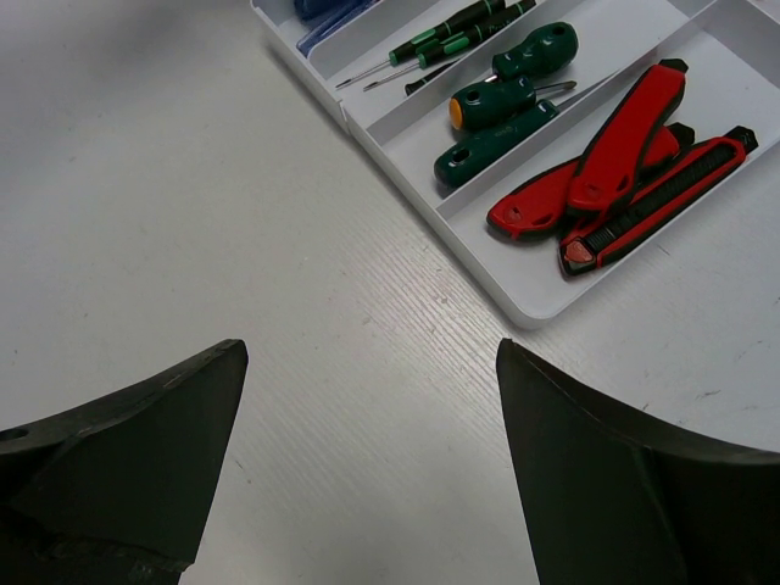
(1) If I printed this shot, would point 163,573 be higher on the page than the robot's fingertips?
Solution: no
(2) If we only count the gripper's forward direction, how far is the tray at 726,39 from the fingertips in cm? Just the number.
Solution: 29.1
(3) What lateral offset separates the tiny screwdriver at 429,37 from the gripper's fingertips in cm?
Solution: right by 3.5
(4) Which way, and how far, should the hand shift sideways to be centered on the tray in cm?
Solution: right by 25.4
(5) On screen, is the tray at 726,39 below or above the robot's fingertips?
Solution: above
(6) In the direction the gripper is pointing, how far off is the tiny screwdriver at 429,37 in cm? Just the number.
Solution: 31.5
